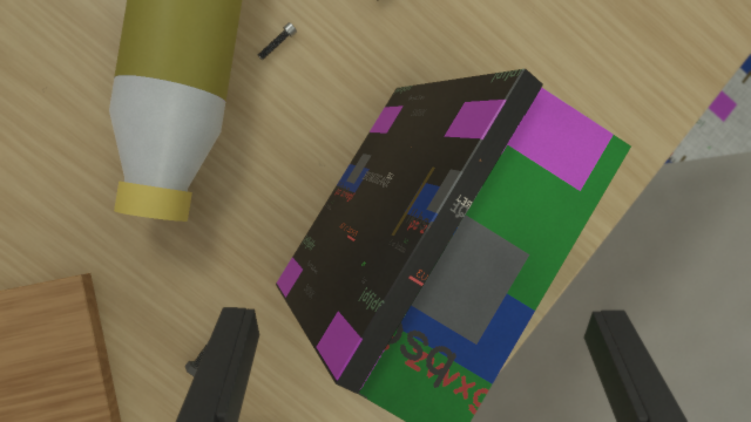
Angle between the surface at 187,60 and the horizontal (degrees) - 27°
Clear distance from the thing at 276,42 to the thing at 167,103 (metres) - 0.013 m
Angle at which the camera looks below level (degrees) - 85°
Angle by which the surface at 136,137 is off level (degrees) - 25°
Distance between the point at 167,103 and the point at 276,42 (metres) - 0.068 m
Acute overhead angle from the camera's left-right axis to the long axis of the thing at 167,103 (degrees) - 81°
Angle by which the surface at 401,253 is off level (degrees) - 72°
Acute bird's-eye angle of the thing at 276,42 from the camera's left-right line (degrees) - 44°
